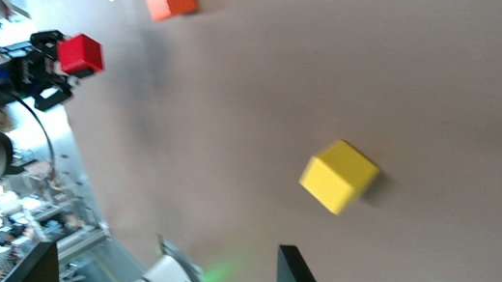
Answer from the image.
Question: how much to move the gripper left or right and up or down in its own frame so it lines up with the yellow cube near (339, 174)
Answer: right by 156 mm and down by 22 mm

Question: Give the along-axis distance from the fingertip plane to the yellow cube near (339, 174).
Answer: approximately 207 mm

